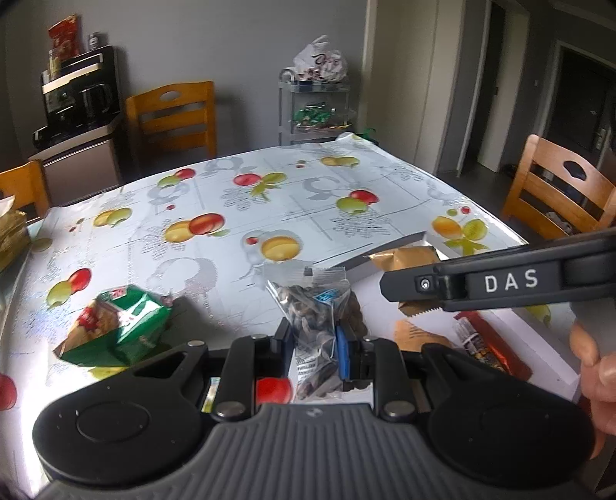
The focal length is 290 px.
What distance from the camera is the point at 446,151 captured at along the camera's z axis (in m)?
2.276

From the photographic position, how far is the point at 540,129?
8.471 feet

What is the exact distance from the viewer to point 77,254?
368 millimetres

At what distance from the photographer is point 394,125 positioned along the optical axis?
2119 millimetres

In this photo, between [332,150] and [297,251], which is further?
[332,150]

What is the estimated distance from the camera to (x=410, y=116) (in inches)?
83.80

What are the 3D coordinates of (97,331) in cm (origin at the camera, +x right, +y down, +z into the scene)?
(-19.4, 6.7, 19.9)

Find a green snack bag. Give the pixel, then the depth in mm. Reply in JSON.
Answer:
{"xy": [116, 327], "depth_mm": 215}

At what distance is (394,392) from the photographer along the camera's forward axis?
66 millimetres

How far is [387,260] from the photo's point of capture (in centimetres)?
19.1

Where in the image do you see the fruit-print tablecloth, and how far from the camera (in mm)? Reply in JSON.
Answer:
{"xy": [270, 199], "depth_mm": 501}

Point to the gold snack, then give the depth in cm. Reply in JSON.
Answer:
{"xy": [404, 257], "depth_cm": 18.3}

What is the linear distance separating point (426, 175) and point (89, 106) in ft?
4.355

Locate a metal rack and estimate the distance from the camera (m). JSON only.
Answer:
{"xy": [316, 107], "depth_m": 1.381}

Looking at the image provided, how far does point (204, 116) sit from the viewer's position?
3.892 feet

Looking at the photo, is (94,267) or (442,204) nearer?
(94,267)

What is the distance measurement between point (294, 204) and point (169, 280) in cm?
25.0

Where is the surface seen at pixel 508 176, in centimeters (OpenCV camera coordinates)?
(238.1, -97.8, 277.6)

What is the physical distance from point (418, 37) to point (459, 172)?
1374 mm

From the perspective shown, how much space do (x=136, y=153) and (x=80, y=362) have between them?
1292mm

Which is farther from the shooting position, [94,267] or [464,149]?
[464,149]
